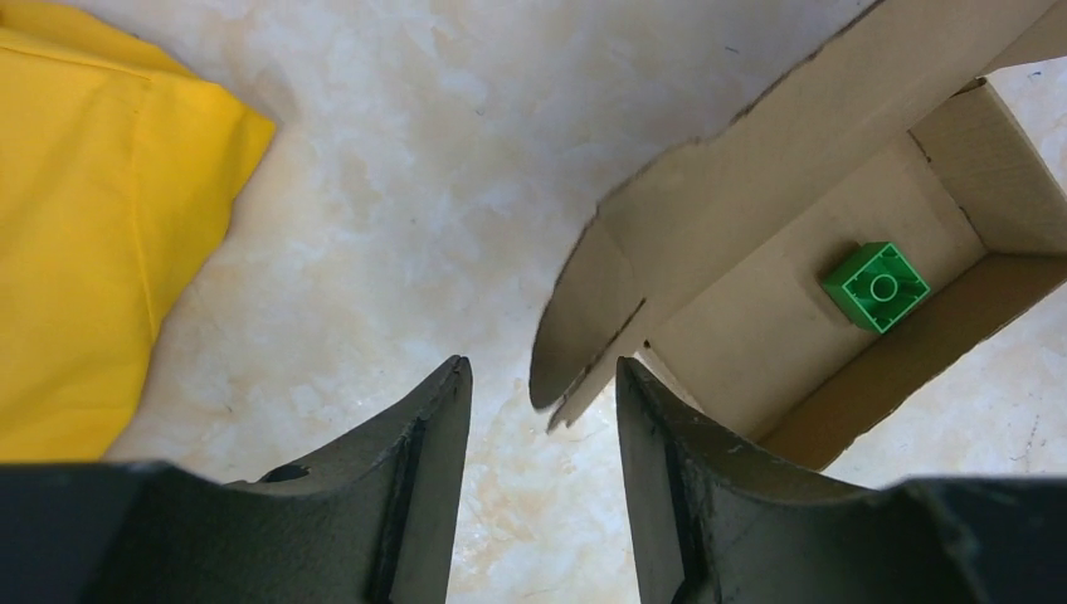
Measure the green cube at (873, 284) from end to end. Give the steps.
True size ≈ 3.7 cm
Edge pixels: (851, 257), (900, 317)
Size in pixels = √((900 − 851)² + (317 − 257)²) = 77 px
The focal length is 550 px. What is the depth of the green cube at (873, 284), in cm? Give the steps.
Depth = focal length × true size / size in pixels = 550 × 3.7 / 77 = 26.4 cm
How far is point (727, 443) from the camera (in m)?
0.088
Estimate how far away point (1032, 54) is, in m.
0.210
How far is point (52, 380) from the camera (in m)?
0.238
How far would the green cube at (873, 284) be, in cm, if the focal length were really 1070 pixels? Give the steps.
Depth = focal length × true size / size in pixels = 1070 × 3.7 / 77 = 51.4 cm
